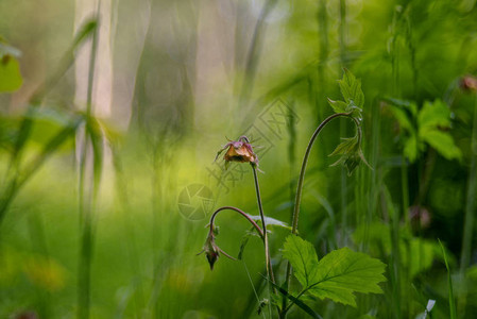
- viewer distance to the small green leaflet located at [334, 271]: 11.5in
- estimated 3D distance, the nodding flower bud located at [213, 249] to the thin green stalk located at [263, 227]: 1.1in
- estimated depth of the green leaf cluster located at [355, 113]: 10.2in
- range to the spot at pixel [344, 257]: 11.3in
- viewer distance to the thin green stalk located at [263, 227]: 10.6in
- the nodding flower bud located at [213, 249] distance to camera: 11.2in
